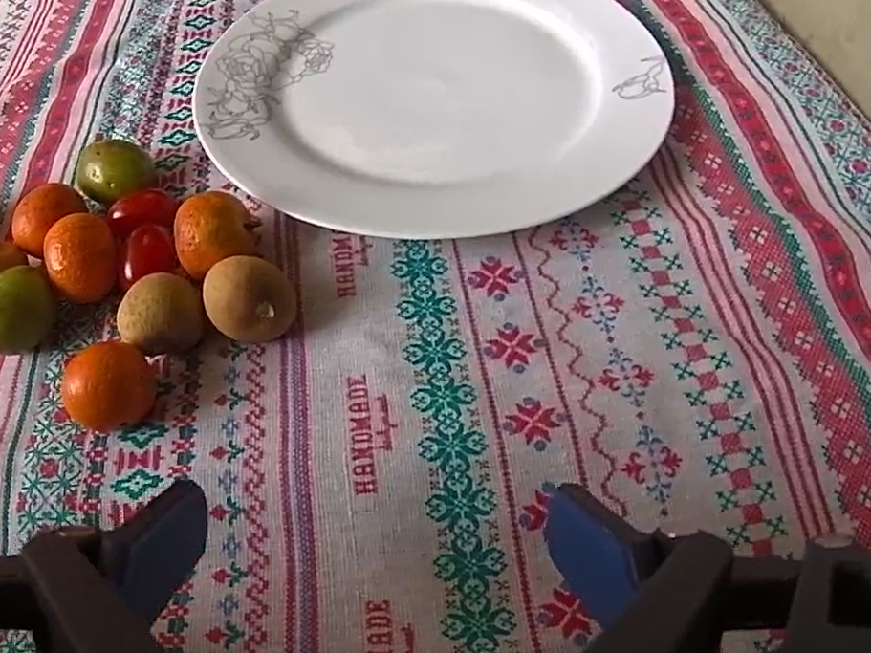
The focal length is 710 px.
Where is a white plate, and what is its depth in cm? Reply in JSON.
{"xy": [446, 92], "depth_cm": 29.2}
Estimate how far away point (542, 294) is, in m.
0.233
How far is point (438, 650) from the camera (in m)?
0.167
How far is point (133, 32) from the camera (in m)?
0.349
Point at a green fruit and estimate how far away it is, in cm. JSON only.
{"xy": [15, 303], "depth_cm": 22.4}
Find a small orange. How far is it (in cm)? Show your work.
Location: (106, 380)
Edge pixels: (91, 345), (123, 426)
Size in the image = sqrt((123 - 91)^2 + (426 - 345)^2) = 87 px
True size: about 2.6 cm
Depth = focal length * true size / size in the image = 710 * 2.6 / 87 = 21.2 cm
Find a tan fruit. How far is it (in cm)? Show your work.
Location: (250, 299)
Edge pixels: (203, 299), (296, 299)
Size in the image = 296 - 203 = 93 px
True size: about 2.9 cm
Depth = focal length * true size / size in the image = 710 * 2.9 / 93 = 22.1 cm
